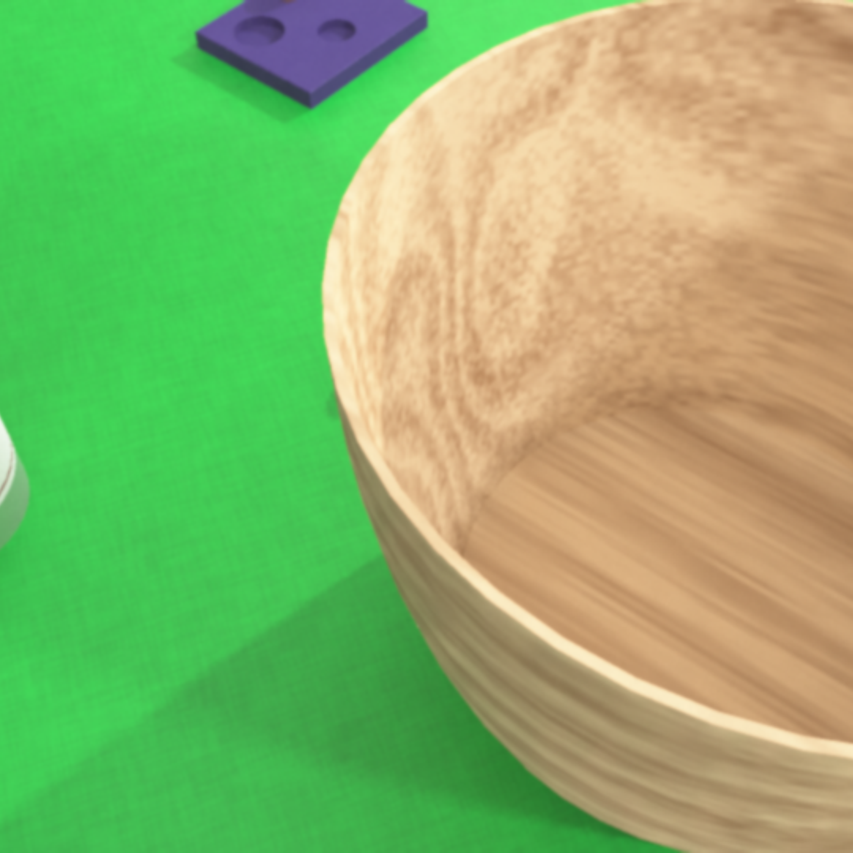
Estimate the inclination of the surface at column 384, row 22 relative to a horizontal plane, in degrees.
0
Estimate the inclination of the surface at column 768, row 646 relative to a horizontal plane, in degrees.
0
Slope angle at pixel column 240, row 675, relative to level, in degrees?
0
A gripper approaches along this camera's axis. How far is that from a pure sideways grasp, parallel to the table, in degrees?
53
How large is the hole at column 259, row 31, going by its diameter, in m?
0.02
